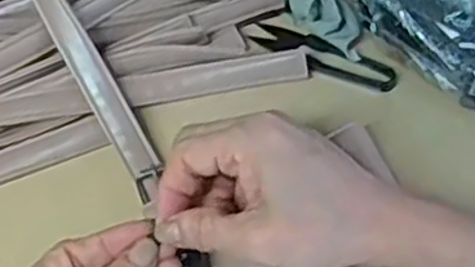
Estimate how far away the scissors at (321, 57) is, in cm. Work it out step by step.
Edges: (245, 26), (394, 88)
Actual size across the view ≈ 10.5 cm
Size in pixels = sqrt((394 - 245)^2 + (88 - 26)^2) = 161 px
Focal length ≈ 760 px
Distance = focal length * actual size / size in pixels = 760 * 10.5 / 161 = 49.6 cm
